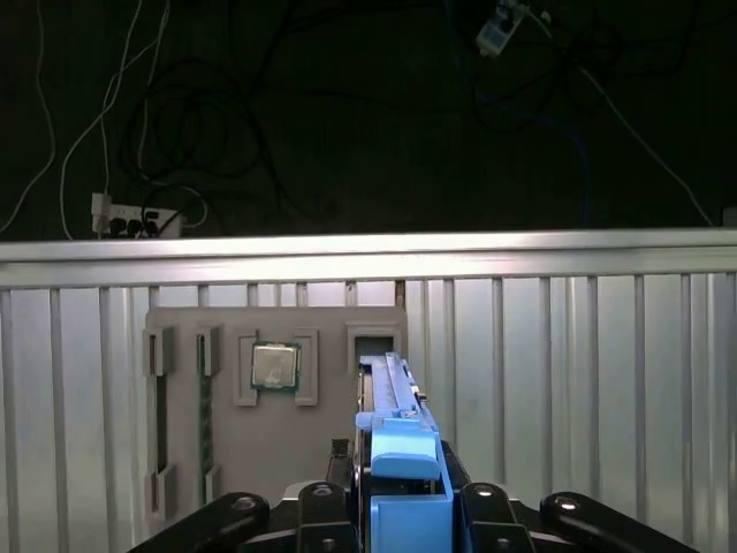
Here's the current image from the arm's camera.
* **distance from camera to the processor chip @ x=274, y=371:** 34.9 centimeters.
* **gripper opening for the processor chip @ x=274, y=371:** 3.5 centimeters.
